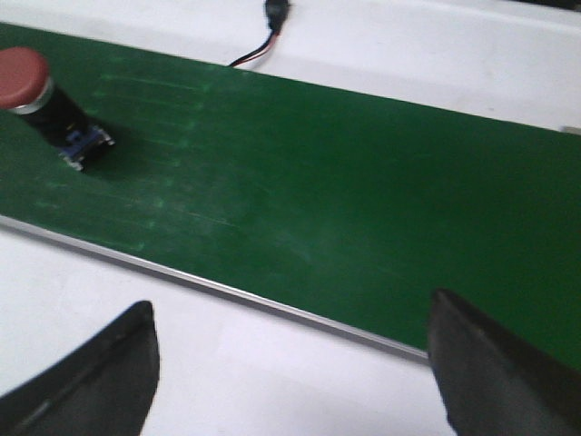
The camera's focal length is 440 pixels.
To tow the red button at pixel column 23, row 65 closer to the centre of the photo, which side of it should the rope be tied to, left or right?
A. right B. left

A.

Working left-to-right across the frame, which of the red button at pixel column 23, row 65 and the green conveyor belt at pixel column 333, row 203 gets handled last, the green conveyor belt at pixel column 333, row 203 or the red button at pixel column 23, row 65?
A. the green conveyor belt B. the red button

A.

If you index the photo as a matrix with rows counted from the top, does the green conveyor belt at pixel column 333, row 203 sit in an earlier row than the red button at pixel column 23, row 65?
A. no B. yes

A.

